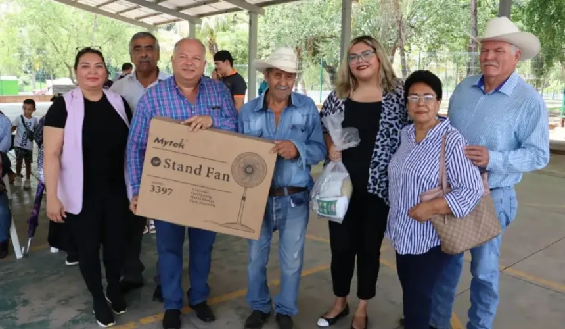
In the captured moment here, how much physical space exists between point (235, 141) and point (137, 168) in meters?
0.68

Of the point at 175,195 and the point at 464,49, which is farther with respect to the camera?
the point at 464,49

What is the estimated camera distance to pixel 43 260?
412 centimetres

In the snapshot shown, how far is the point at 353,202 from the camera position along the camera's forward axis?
8.96 feet

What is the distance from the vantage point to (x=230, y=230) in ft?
8.70

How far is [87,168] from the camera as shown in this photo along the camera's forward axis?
9.26 ft

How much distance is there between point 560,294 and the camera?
3623 mm

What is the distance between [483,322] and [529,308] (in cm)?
107

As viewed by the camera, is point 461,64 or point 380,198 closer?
point 380,198

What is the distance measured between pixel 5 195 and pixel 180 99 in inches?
98.6

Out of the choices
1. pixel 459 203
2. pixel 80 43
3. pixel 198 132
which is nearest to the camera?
pixel 459 203

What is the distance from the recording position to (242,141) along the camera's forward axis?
2547 mm

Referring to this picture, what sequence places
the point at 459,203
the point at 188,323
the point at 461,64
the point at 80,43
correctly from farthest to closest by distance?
the point at 80,43
the point at 461,64
the point at 188,323
the point at 459,203

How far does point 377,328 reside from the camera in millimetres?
3045

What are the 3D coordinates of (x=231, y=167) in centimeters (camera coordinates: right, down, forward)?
(-29, 2, 258)

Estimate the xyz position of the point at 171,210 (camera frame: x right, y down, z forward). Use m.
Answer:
(-0.64, 0.26, 2.64)

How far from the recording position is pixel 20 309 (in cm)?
322

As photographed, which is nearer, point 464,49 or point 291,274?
point 291,274

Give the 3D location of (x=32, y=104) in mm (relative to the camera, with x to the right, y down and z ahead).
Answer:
(-3882, -923, 7094)

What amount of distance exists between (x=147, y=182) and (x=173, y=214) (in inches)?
9.4

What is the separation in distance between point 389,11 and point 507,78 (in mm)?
20499

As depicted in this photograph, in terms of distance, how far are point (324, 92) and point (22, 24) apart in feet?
81.2

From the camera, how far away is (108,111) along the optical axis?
2863mm
